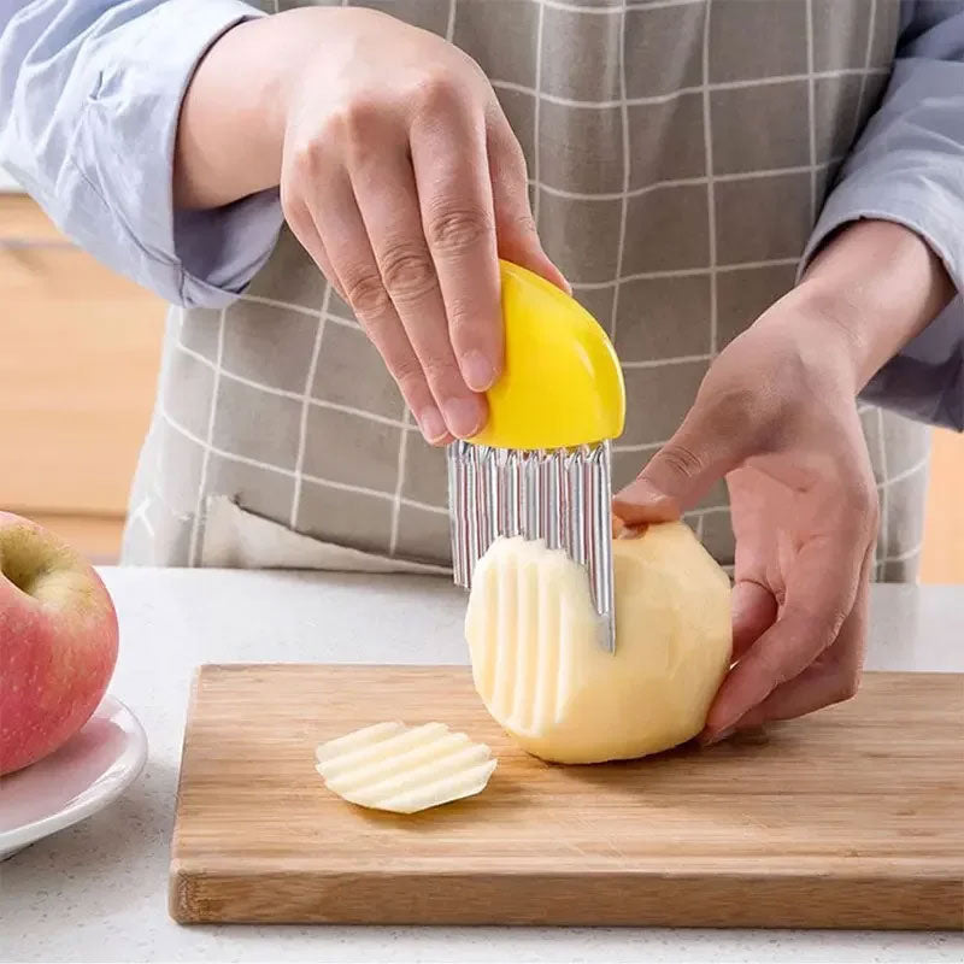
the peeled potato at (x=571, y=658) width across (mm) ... 78
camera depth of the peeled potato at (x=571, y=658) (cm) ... 71.5
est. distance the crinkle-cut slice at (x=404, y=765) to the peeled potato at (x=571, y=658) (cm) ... 6.0
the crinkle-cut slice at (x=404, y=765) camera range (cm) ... 69.9
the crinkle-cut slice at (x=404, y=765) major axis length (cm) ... 5.1
